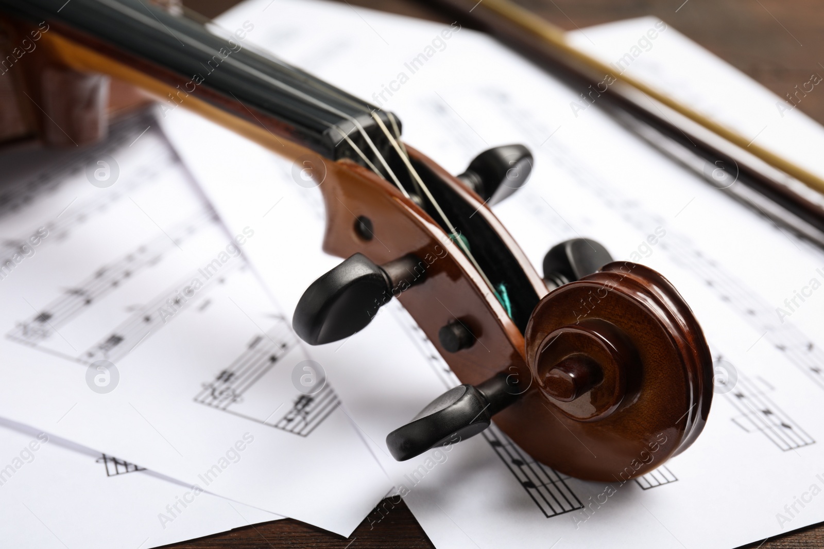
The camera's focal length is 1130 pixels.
> What's the z-distance of the violin pegbox near (534, 330) from the camera, in inches?
9.4
> From where this photo was taken, how far away is the black tuning peg near (454, 417), in inches?
9.3
> Which is further into the scene, pixel (397, 367) or pixel (591, 183)?
pixel (591, 183)
> How far off is pixel (800, 403) from whoever took this picture, in inches?
11.1
> How far away from the viewer does pixel (183, 368) sit, in inches?
11.0
> Now find how far the black tuning peg near (454, 417) is from the violin pegbox near (534, 330). (in inches)
1.0
